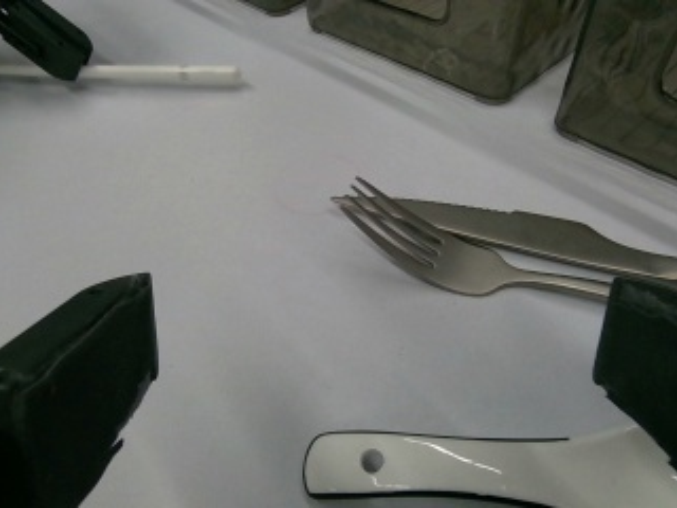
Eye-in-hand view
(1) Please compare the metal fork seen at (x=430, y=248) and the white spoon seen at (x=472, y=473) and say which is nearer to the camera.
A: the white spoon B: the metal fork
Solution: A: the white spoon
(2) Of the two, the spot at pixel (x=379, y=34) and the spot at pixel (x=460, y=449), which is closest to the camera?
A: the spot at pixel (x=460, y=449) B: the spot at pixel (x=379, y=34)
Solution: A: the spot at pixel (x=460, y=449)
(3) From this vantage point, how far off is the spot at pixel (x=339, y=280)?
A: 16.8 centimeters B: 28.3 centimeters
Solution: A: 16.8 centimeters
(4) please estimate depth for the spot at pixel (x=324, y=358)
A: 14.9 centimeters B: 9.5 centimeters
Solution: A: 14.9 centimeters
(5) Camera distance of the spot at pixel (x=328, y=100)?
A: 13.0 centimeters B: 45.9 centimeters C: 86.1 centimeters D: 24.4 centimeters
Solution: D: 24.4 centimeters
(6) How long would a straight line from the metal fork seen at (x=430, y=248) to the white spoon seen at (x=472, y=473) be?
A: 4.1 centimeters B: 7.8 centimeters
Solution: B: 7.8 centimeters
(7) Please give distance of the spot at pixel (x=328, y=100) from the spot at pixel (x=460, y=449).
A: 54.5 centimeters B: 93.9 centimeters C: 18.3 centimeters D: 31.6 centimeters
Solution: C: 18.3 centimeters
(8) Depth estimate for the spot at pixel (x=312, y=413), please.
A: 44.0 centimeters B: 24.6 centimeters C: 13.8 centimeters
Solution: C: 13.8 centimeters
